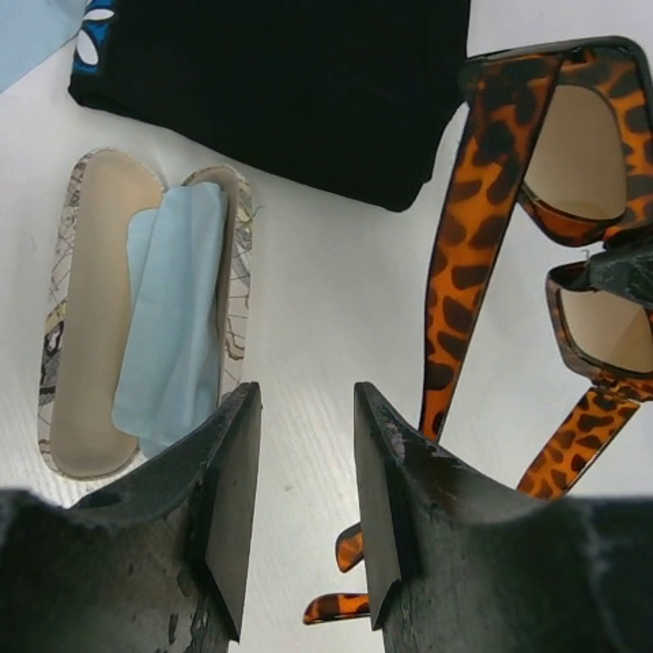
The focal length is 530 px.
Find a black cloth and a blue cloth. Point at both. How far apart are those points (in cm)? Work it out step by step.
Black cloth: pixel (333, 95), depth ≈ 30.4 cm
Blue cloth: pixel (170, 373), depth ≈ 27.2 cm
Difference across the image ≈ 17.8 cm
Depth difference = 30.4 - 27.2 = 3.2 cm
Distance = √(difference across the image² + depth difference²) = √(17.8² + 3.2²) = 18.1 cm
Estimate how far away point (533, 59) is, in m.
0.108
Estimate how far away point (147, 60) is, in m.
0.277
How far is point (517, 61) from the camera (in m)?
0.110
